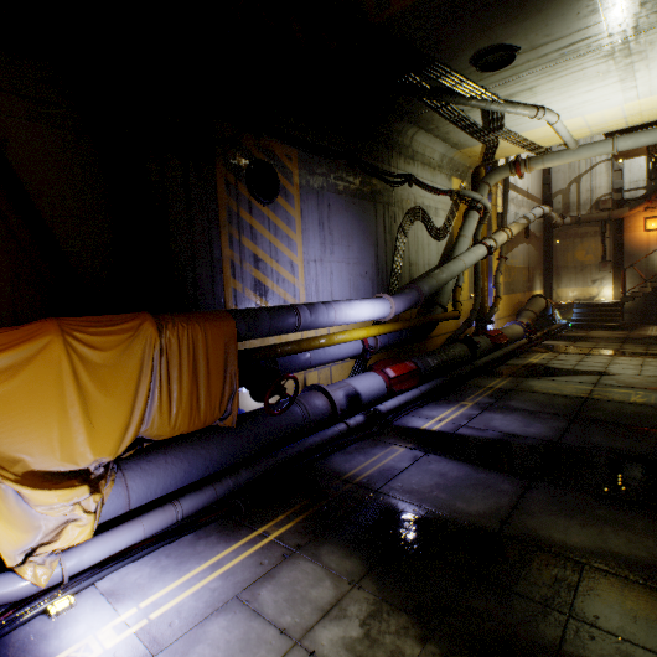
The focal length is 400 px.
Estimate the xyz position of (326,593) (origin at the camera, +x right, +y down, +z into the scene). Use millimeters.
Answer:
(-22, 2310, 3524)

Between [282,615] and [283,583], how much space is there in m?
0.36

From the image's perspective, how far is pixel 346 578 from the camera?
3698 millimetres

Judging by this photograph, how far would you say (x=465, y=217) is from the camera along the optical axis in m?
14.2

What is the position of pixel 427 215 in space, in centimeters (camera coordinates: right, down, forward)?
(312, -364, 1271)

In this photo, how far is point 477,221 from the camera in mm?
14571

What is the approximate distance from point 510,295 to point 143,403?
62.6 feet

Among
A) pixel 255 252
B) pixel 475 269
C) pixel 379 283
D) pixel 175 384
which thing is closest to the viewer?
pixel 175 384

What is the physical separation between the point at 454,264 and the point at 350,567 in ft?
31.3

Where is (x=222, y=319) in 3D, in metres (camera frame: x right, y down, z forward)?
(-1.48, -0.14, 5.44)

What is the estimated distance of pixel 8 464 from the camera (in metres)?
3.43

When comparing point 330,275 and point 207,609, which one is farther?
point 330,275

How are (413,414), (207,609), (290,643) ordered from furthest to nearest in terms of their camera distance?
(413,414), (207,609), (290,643)

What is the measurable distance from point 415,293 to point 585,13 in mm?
5873

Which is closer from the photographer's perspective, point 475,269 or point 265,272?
point 265,272

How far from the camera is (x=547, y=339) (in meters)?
17.5

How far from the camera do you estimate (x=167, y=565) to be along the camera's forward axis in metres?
3.92

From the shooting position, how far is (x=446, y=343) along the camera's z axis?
13486 mm

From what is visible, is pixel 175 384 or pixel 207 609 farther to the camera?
pixel 175 384

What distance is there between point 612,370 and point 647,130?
7534 millimetres

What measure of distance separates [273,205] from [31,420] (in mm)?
5533

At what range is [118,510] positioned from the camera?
436 centimetres

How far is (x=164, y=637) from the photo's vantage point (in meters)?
3.10
